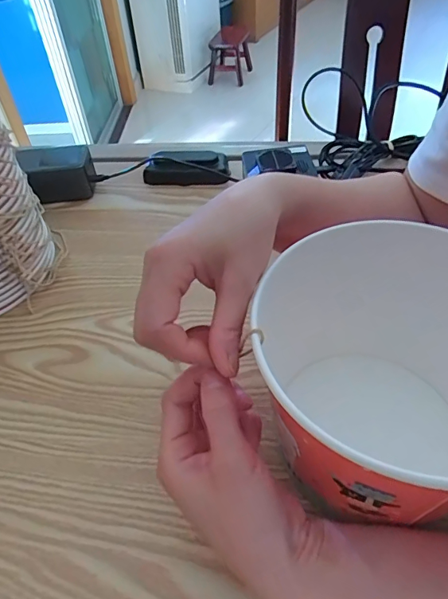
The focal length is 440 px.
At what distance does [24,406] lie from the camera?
36.4 cm

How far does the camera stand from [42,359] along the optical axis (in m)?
0.393

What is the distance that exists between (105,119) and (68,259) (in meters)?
2.115

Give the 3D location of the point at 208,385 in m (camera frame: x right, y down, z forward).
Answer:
(-0.009, 0.047, 0.249)

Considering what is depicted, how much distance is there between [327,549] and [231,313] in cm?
13.1

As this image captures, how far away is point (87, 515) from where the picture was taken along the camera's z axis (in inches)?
12.12

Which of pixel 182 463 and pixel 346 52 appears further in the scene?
pixel 346 52

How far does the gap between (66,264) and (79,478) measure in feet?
0.759

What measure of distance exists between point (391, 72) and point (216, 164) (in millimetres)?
741

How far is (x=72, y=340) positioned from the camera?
1.327ft

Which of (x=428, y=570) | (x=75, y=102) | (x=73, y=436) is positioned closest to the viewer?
(x=428, y=570)

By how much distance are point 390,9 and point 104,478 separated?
1.098 meters

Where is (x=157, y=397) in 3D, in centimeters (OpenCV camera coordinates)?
(-5.5, 7.9, 36.6)

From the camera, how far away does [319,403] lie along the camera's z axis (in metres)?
0.354

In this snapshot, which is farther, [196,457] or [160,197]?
[160,197]

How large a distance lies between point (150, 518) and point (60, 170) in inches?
15.65

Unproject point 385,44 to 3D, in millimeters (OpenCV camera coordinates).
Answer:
(371, -588, 1004)

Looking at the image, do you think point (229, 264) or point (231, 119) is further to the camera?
point (231, 119)

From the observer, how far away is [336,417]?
0.347m

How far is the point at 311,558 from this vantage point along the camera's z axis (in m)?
0.234

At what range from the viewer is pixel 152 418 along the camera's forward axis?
1.159 feet

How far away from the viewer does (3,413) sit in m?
0.360

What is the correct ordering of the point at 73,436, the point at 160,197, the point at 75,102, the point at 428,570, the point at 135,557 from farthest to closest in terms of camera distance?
the point at 75,102, the point at 160,197, the point at 73,436, the point at 135,557, the point at 428,570
